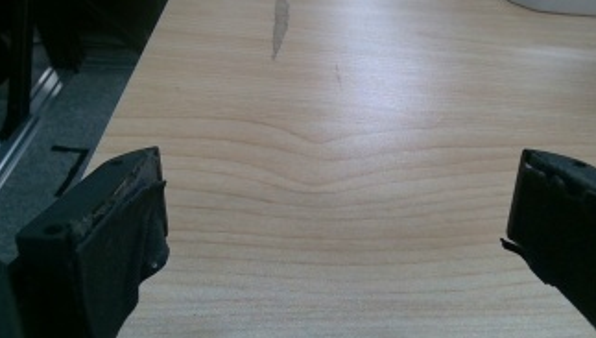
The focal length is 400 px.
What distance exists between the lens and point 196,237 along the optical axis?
130mm

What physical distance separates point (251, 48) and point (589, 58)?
0.21 m

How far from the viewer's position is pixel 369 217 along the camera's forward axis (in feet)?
0.47

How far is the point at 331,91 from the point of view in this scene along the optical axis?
0.20 m

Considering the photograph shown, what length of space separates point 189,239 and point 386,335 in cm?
6.7

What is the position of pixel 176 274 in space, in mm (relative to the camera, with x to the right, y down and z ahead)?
(-37, 32, 120)

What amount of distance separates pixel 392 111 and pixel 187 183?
10.1cm

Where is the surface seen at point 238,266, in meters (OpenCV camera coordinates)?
(-0.018, 0.030, 0.124)

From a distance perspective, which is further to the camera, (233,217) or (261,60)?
(261,60)

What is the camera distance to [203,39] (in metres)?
0.22

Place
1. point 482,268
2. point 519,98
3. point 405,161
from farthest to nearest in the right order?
1. point 519,98
2. point 405,161
3. point 482,268

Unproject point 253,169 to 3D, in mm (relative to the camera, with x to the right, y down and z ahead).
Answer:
(-17, 0, 154)

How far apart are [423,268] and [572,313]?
0.154 ft

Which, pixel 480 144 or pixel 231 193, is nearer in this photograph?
pixel 231 193

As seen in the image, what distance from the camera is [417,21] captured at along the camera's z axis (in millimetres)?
264

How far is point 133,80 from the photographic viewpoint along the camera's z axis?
0.19 meters

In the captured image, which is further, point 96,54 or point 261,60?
point 96,54

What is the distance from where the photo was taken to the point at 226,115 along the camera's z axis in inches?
6.88

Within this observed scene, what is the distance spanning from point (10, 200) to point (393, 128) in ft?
3.38

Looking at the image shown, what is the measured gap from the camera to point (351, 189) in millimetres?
152

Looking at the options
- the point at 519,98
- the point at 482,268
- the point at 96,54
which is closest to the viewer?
the point at 482,268

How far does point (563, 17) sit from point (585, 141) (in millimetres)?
159

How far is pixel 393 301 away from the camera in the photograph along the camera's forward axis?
0.12 m
